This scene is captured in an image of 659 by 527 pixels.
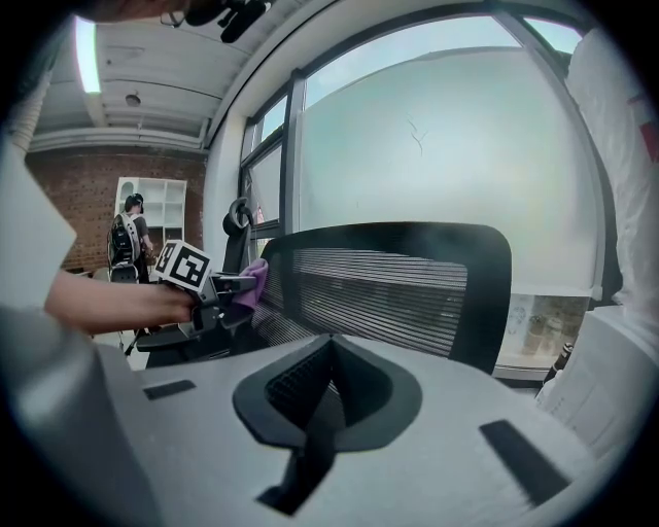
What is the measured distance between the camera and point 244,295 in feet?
1.01

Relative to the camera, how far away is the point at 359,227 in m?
0.23

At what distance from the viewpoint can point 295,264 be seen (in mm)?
334

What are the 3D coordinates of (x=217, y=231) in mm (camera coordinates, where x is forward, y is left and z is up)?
(1438, 1214, 305)

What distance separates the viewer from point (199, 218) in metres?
2.07

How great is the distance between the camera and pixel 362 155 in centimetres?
73.2

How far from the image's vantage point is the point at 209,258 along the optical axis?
225 millimetres

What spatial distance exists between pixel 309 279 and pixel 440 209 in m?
0.60

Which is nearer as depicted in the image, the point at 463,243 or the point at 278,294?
the point at 463,243

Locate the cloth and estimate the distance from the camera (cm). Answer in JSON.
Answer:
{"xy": [258, 275], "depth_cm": 34.9}

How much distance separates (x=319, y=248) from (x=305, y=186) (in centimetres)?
89.7

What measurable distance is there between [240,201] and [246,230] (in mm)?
167

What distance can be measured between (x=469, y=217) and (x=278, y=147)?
5.001 feet

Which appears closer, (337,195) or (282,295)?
(282,295)

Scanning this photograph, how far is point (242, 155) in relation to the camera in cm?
149.9

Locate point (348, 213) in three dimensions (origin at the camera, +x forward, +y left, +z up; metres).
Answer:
(0.830, -0.094, 0.252)

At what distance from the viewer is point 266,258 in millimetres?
408

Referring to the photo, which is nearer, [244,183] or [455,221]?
[455,221]
